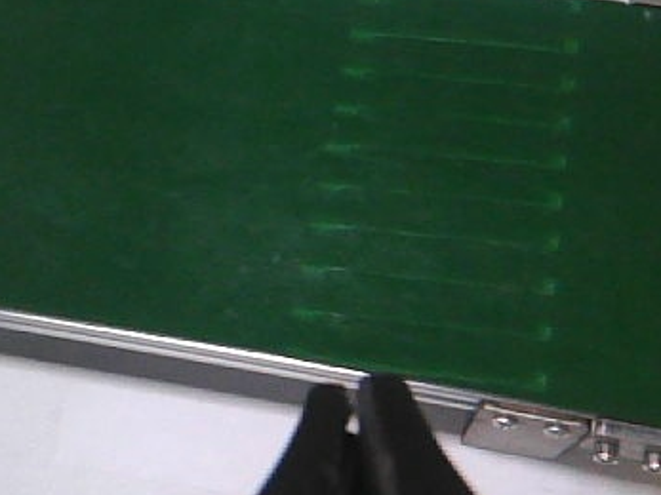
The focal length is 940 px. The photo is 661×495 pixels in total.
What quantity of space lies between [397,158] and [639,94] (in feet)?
0.284

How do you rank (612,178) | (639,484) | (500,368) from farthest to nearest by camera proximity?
(639,484), (612,178), (500,368)

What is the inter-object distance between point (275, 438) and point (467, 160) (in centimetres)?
12.5

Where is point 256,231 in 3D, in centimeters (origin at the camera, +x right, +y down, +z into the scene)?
(-2.4, -0.5, 30.3)

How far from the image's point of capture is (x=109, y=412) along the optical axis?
35.5 cm

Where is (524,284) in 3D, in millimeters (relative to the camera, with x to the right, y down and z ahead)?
(61, 12, 295)

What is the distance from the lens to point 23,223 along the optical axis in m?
0.306

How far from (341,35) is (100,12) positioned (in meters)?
0.086

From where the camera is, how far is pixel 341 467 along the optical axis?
92 millimetres

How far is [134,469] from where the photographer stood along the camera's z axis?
348mm

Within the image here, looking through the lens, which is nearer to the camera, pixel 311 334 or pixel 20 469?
pixel 311 334

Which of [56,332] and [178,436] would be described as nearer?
[56,332]

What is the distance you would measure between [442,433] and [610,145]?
4.68 inches

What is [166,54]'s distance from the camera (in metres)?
0.326

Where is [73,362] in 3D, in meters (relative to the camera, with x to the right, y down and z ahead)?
(-0.093, 0.041, 0.346)

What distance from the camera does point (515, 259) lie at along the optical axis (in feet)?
0.978

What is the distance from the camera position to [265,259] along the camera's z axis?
0.300 m

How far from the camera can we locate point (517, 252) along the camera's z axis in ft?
0.981

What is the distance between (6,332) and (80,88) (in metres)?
0.085

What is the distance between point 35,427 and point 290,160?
14.1 cm

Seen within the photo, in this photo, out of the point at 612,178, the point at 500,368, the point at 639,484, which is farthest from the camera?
the point at 639,484

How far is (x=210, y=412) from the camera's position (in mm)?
354

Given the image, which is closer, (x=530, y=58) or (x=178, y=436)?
(x=530, y=58)
